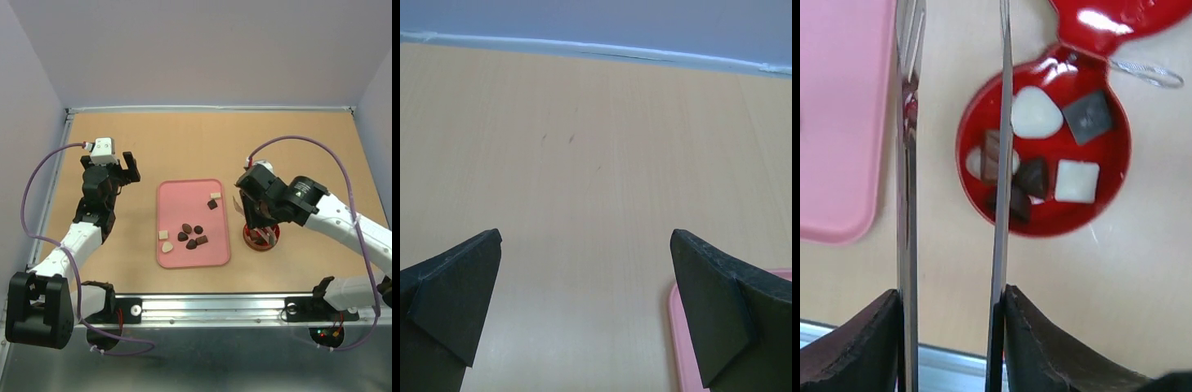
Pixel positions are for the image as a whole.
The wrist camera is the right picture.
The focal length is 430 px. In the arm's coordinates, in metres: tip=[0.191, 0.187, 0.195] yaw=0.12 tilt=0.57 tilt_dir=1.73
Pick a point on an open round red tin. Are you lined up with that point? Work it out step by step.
Open round red tin: pixel (1107, 198)
Where the gripper would land: (966, 200)
Offset right in the picture ≈ 0.093 m
Offset up in the picture ≈ 0.007 m
Picture right, in the arm's axes = (cos(yaw), sin(yaw)) = (cos(0.12), sin(0.12)) = (0.993, 0.120)
Picture up, in the arm's axes = (-sin(yaw), cos(yaw)) = (-0.120, 0.993)
Move = offset right × picture right + offset up × picture up = 0.093 × (0.993, 0.120) + 0.007 × (-0.120, 0.993) = (0.092, 0.018) m
New position = tip + move = (0.191, 0.187) + (0.092, 0.018) = (0.283, 0.205) m
Distance to move = √(0.092² + 0.018²) = 0.094 m
Lined up (within 0.02 m)? 0.094 ≥ 0.02, so no
